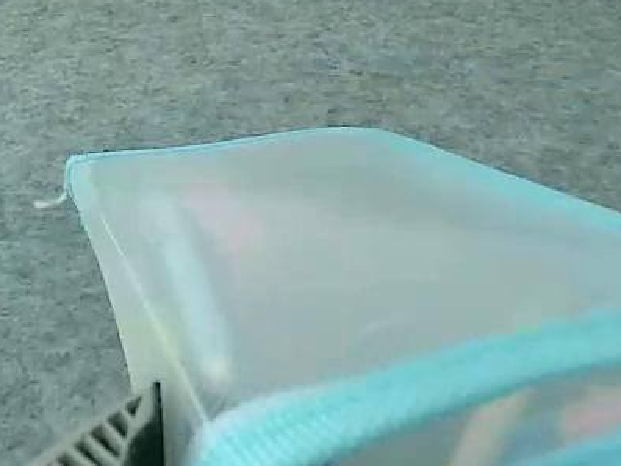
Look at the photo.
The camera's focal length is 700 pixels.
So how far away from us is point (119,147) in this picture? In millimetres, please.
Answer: 302 millimetres.
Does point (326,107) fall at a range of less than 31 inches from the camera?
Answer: Yes.
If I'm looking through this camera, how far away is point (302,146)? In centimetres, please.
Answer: 29.4 centimetres.
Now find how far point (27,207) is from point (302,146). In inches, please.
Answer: 4.5 inches.
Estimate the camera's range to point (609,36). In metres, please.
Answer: 0.383 metres.
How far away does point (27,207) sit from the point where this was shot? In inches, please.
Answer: 10.8 inches.
